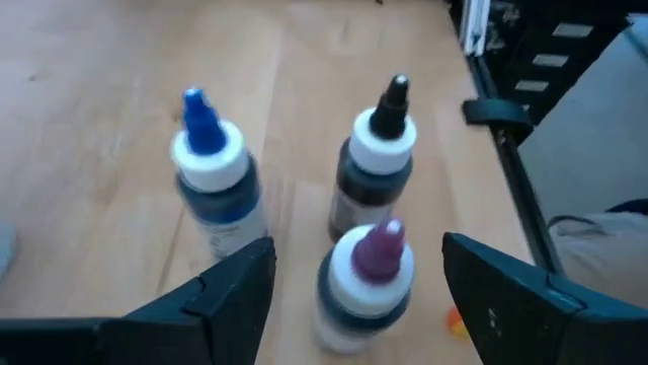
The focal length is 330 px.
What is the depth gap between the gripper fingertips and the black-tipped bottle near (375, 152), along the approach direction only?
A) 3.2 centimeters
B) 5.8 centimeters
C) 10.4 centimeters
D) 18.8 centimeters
A)
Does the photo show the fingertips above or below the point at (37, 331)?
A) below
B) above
B)
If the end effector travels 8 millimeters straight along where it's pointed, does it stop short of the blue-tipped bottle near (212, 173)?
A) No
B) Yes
B)
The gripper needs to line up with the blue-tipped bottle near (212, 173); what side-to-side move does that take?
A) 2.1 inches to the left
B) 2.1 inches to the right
A)
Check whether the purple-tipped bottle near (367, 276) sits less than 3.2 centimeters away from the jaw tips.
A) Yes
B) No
A)
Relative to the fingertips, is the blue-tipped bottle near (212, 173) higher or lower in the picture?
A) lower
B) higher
B)
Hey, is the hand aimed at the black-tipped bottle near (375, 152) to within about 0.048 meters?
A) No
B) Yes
B)
